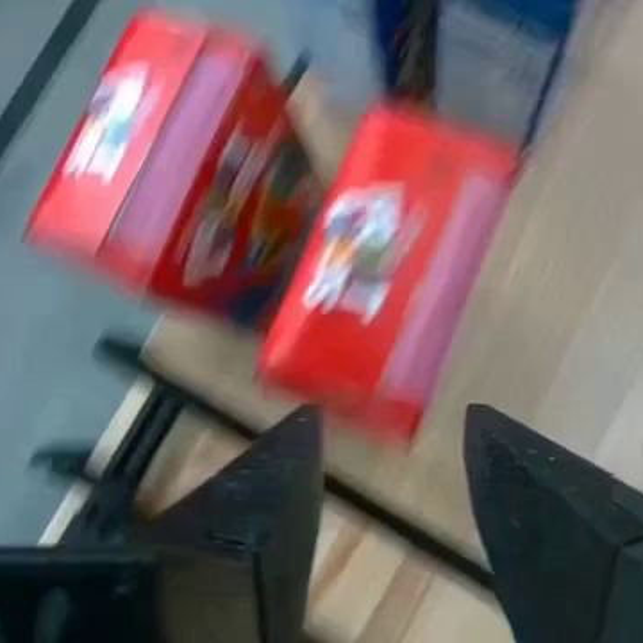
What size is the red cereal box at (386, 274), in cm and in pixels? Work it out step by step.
Actual span ≈ 7.1 cm
Opposite edges: (330, 410), (449, 127)
Span in pixels = √((449 − 330)² + (410 − 127)²) = 307 px
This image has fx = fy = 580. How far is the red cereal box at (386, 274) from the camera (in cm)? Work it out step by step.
Depth = focal length × actual span / span in pixels = 580 × 7.1 / 307 = 13.4 cm
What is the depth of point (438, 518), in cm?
24.1
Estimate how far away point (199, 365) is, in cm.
26.4
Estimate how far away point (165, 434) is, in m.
0.412
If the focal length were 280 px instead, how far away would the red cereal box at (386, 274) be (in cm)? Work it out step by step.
Depth = focal length × actual span / span in pixels = 280 × 7.1 / 307 = 6.5 cm
